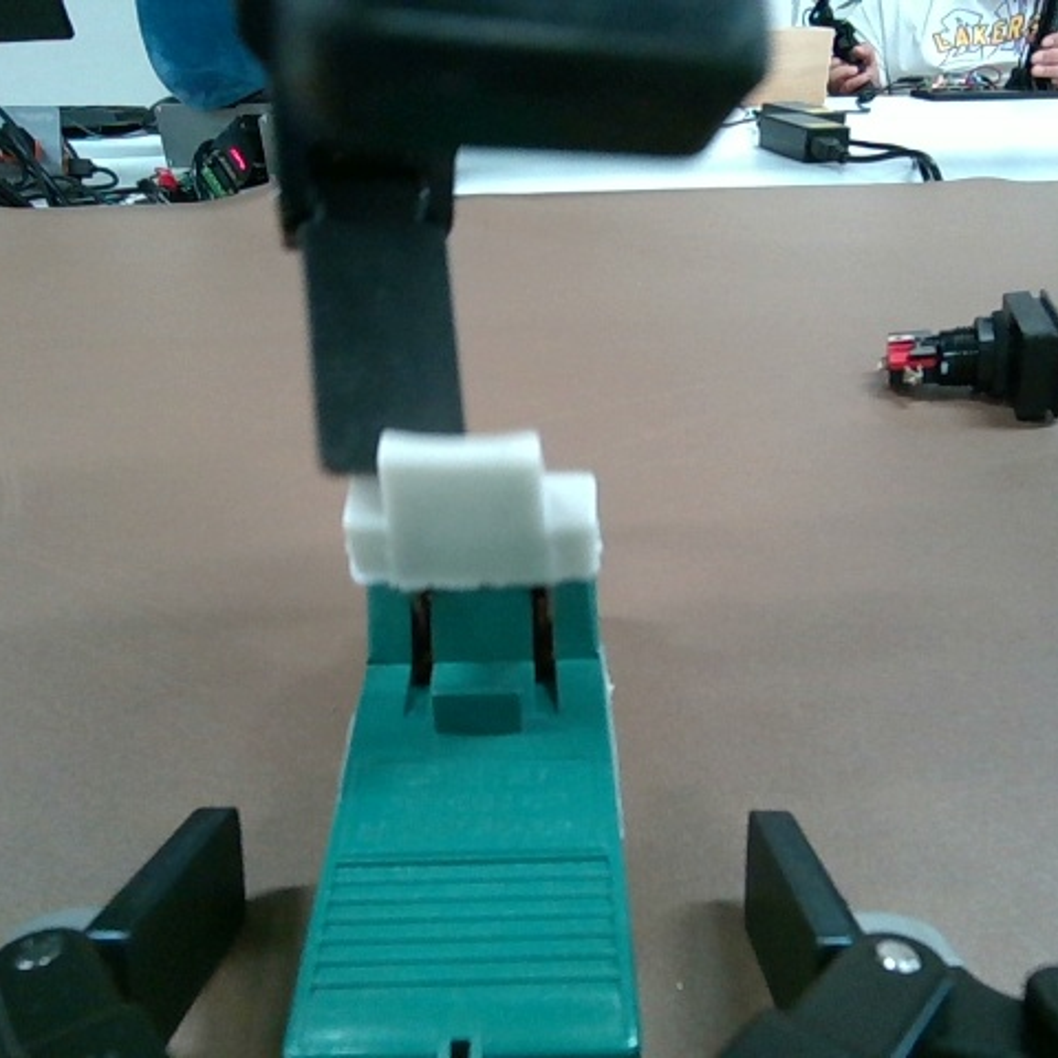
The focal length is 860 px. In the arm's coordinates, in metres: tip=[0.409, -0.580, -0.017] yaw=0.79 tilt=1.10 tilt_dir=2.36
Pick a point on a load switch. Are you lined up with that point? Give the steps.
Load switch: pixel (1028, 355)
Going straight down, the gripper lands at: (497, 861)
Gap right in the picture ≈ 0.176 m
Gap up in the picture ≈ 0.176 m
Picture right, in the arm's axes = (cos(yaw), sin(yaw)) = (cos(0.79), sin(0.79)) = (0.704, 0.710)
Picture up, in the arm's axes = (-sin(yaw), cos(yaw)) = (-0.710, 0.704)
Move = gap right × picture right + gap up × picture up = 0.176 × (0.704, 0.710) + 0.176 × (-0.710, 0.704) = (-0.001, 0.249) m
Goal = tip + move = (0.409, -0.580) + (-0.001, 0.249) = (0.408, -0.331) m
Length of the move = √((-0.001)² + 0.249²) = 0.249 m
Lined up (within 0.02 m)? 0.249 ≥ 0.02, so no
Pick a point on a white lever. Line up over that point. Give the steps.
White lever: pixel (468, 510)
Going straight down, the gripper lands at: (497, 861)
Gap right in the picture ≈ -0.001 m
Gap up in the picture ≈ 0.007 m
Picture right, in the arm's axes = (cos(yaw), sin(yaw)) = (cos(0.79), sin(0.79)) = (0.704, 0.710)
Picture up, in the arm's axes = (-sin(yaw), cos(yaw)) = (-0.710, 0.704)
Move = gap right × picture right + gap up × picture up = -0.001 × (0.704, 0.710) + 0.007 × (-0.710, 0.704) = (-0.006, 0.004) m
Goal = tip + move = (0.409, -0.580) + (-0.006, 0.004) = (0.403, -0.576) m
Length of the move = √((-0.006)² + 0.004²) = 0.007 m
Lined up already (within 0.02 m)? 0.007 < 0.02, so yes
